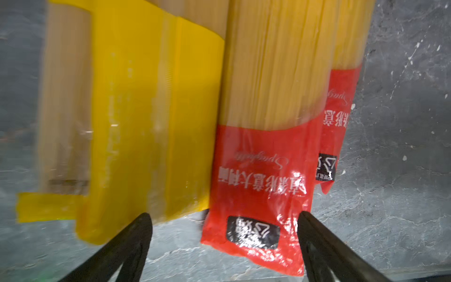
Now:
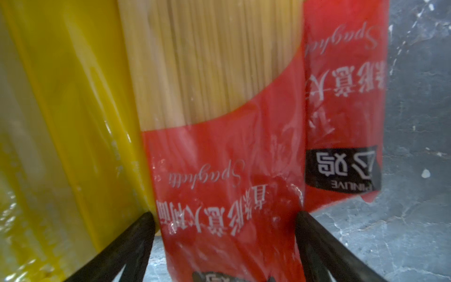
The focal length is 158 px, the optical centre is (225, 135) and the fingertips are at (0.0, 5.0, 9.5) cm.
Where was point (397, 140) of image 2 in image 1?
[391, 137]
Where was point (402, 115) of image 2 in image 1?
[395, 123]
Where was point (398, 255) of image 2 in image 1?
[388, 208]
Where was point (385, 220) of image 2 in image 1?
[383, 186]
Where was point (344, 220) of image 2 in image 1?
[362, 186]
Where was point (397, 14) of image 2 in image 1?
[395, 65]
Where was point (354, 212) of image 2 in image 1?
[367, 181]
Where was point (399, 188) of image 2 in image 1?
[391, 166]
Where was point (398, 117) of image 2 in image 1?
[392, 124]
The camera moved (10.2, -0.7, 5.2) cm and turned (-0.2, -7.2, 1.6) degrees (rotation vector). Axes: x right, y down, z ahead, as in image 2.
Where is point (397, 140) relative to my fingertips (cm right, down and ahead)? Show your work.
Same point in image 1: (391, 137)
Lens distortion: small
Without the rotation = (391, 137) rotated by (0.2, 7.2, -1.6) degrees = (439, 131)
Parallax in x = 439 - 397 = 42 px
Pixels from centre = 439 - 225 = 214 px
Depth = (focal length × move right - pixels from centre × move ahead) / parallax = (158 × 10.2 - 214 × 5.2) / 42 = (1611.6 - 1112.8) / 42 = 498.8 / 42 = 11.9 cm
Right of the camera = (x - centre x) × depth / focal length = (397 - 225) × 11.9 / 158 = 13.0 cm
Down from the camera = (y - centre y) × depth / focal length = (140 - 135) × 11.9 / 158 = 0.4 cm
From the fingertips = (right, down, depth) - fingertips = (13.0, 0.4, 11.9) - (0.0, 5.0, 9.5) = (13.0, -4.6, 2.4) cm
Between the fingers? no
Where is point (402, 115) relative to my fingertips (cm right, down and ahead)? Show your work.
Same point in image 1: (395, 123)
Lens distortion: small
Without the rotation = (395, 123) rotated by (0.2, 7.2, -1.6) degrees = (444, 115)
Parallax in x = 444 - 402 = 42 px
Pixels from centre = 444 - 225 = 219 px
Depth = (focal length × move right - pixels from centre × move ahead) / parallax = (158 × 10.2 - 219 × 5.2) / 42 = (1611.6 - 1138.8) / 42 = 472.8 / 42 = 11.3 cm
Right of the camera = (x - centre x) × depth / focal length = (402 - 225) × 11.3 / 158 = 12.7 cm
Down from the camera = (y - centre y) × depth / focal length = (115 - 135) × 11.3 / 158 = -1.4 cm
From the fingertips = (right, down, depth) - fingertips = (12.7, -1.4, 11.3) - (0.0, 5.0, 9.5) = (12.7, -6.4, 1.8) cm
Between the fingers? no
